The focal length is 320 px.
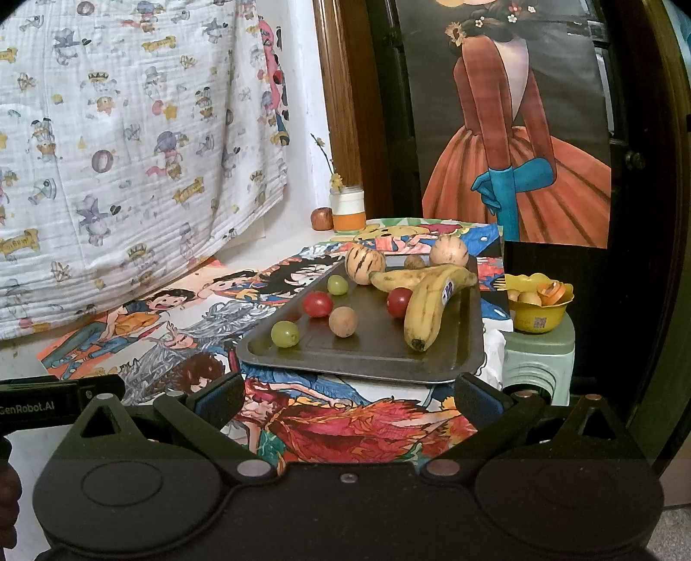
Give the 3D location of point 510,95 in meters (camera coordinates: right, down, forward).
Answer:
(0.451, -0.567, 0.690)

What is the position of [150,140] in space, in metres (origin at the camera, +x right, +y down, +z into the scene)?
(-0.311, -0.247, 0.390)

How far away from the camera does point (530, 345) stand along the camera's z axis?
2.242ft

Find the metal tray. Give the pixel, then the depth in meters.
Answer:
(469, 345), 0.227 meters

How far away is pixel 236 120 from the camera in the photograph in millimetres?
561

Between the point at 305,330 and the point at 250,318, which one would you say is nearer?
the point at 305,330

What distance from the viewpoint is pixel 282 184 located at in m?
0.699

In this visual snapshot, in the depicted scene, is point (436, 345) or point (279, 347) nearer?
point (436, 345)

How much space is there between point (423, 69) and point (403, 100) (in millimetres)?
121

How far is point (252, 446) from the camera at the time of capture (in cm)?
17.6

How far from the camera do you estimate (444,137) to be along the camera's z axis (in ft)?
2.751

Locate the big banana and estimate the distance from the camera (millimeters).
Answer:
(432,302), 259 millimeters

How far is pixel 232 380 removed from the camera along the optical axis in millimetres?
113

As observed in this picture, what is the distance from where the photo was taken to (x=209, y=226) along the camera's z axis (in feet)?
1.758

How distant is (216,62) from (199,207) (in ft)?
0.962

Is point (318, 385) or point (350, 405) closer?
point (350, 405)

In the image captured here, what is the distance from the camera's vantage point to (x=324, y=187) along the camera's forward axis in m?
0.843

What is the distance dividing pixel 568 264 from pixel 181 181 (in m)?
1.000

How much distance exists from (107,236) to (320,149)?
1.993 ft
